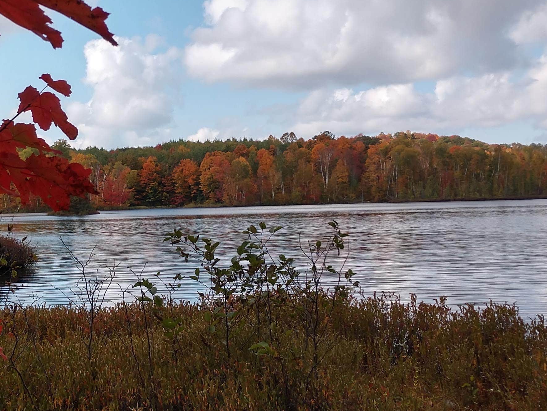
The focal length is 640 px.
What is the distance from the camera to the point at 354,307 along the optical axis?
443 inches

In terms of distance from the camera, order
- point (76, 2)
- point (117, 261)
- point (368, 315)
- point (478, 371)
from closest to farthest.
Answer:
point (76, 2), point (478, 371), point (368, 315), point (117, 261)

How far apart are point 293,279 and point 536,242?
26.7 metres

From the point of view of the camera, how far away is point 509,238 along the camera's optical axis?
3526 cm

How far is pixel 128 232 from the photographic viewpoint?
46340 millimetres

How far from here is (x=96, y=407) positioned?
542cm

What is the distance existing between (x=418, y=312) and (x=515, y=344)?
1820 millimetres

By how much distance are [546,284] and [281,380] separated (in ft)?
47.6

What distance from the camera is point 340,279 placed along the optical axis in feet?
41.1

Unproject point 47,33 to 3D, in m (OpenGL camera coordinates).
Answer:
(-0.36, 0.27, -0.97)

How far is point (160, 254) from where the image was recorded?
93.2 ft

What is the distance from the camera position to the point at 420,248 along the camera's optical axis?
3026 cm

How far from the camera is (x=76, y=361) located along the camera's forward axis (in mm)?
6203

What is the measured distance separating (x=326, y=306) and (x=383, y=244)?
901 inches

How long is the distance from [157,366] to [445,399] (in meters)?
3.46

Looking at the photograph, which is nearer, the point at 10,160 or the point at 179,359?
the point at 10,160

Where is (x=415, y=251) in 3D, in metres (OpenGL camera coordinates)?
(5.89, -1.98, -28.95)

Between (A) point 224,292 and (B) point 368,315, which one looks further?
(B) point 368,315

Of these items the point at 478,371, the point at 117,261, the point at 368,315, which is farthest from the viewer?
the point at 117,261

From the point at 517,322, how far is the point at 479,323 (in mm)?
504

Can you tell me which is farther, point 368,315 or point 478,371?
point 368,315

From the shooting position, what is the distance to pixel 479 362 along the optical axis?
9.28 meters

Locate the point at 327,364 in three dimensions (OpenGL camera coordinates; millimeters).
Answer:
(515, -1642, -6785)
